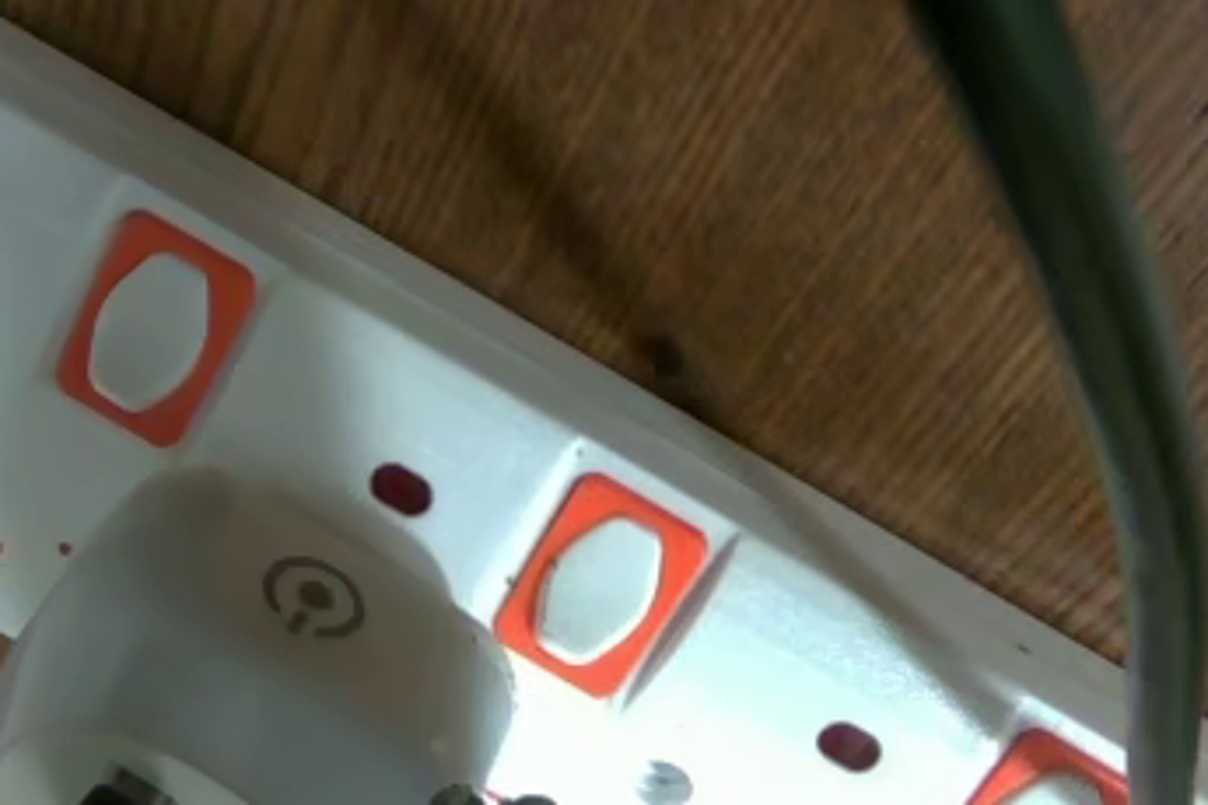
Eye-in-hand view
If the image were rotated a full 360 degrees, which side would the white power strip be on, right or left? Return JSON. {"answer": "left"}
If the white power strip is struck on the side facing toward the white adapter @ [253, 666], which way does it get knocked from the camera's view, left or right? Return JSON. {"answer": "left"}
Ranking the objects by how close they appear to the image's bottom edge, closest first, does the white adapter rank above the red-orange square switch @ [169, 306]? Return JSON. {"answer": "yes"}
